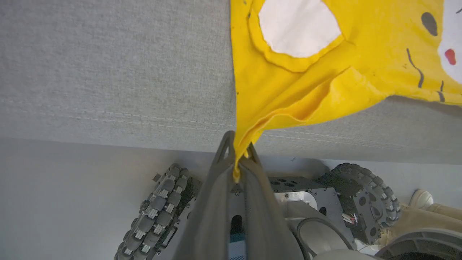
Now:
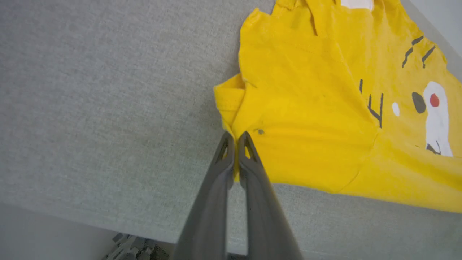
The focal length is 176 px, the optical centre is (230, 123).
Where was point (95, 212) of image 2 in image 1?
[114, 111]
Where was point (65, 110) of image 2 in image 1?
[51, 9]
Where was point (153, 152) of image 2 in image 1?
[149, 40]
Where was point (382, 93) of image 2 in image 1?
out of view
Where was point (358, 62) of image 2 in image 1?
out of view
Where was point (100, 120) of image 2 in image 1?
[87, 13]
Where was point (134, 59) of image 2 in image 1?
out of view
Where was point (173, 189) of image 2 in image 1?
[179, 76]
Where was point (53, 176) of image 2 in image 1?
[64, 81]
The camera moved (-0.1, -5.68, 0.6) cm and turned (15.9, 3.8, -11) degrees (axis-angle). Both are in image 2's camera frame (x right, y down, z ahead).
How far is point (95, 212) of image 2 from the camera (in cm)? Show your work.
In image 1: (114, 111)
Lens distortion: too large to triangulate
Estimated depth ≈ 12.5 cm
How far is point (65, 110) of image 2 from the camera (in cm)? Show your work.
In image 1: (51, 9)
Lens distortion: too large to triangulate
Estimated depth ≈ 11.4 cm
